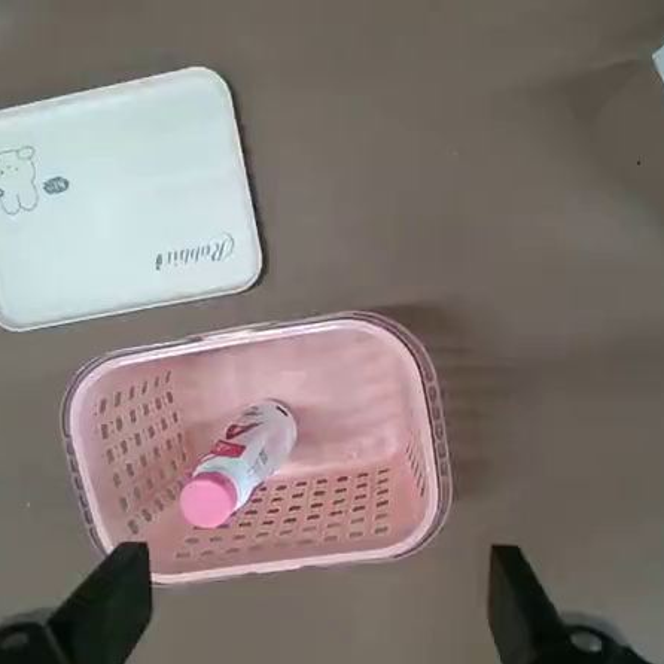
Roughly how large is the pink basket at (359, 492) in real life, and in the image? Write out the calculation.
Real size ≈ 29.6 cm
Edge pixels: (73, 478), (442, 425)
Apparent size = sqrt((442 - 73)^2 + (478 - 425)^2) = 373 px
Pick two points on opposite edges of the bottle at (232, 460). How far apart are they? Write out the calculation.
Real size ≈ 5.1 cm
Edge pixels: (214, 443), (257, 484)
Apparent size = sqrt((257 - 214)^2 + (484 - 443)^2) = 59 px
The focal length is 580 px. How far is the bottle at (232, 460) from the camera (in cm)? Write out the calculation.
Depth = focal length * real size / apparent size = 580 * 5.1 / 59 = 50.1 cm
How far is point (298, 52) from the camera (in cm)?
55.6
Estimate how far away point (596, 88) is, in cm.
54.1
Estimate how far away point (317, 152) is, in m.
0.57
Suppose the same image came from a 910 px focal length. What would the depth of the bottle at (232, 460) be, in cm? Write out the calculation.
Depth = focal length * real size / apparent size = 910 * 5.1 / 59 = 78.7 cm
